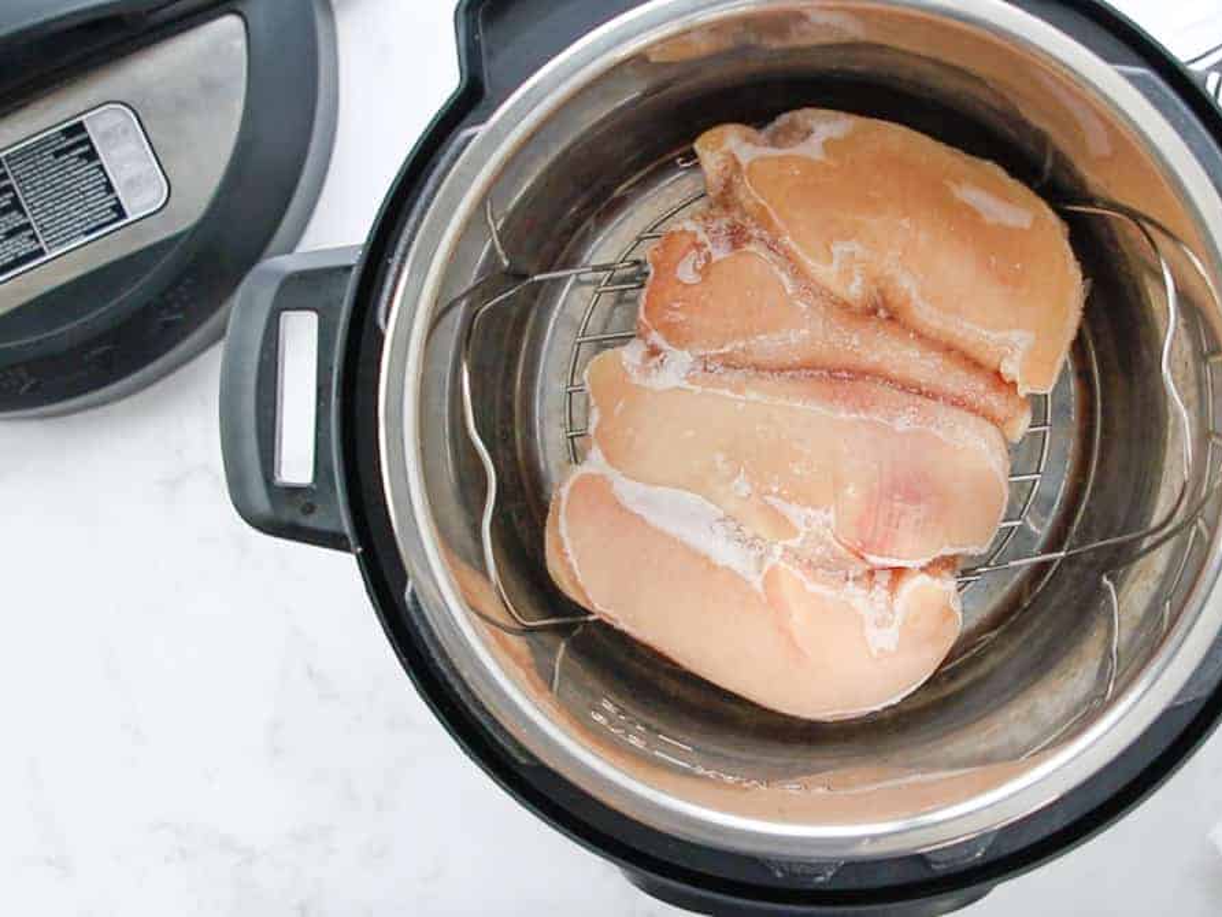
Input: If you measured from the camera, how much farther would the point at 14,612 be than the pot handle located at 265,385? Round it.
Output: About 15 centimeters.
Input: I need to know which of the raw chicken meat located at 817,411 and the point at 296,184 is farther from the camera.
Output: The point at 296,184 is deeper.
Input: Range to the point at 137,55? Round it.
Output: The point at 137,55 sits about 65 centimeters away.
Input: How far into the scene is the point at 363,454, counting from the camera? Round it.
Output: I'd say 54 centimeters.
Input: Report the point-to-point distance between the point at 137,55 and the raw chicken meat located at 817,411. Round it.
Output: My estimate is 27 centimeters.
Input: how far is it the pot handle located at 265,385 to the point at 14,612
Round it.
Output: Estimated: 21 centimeters.
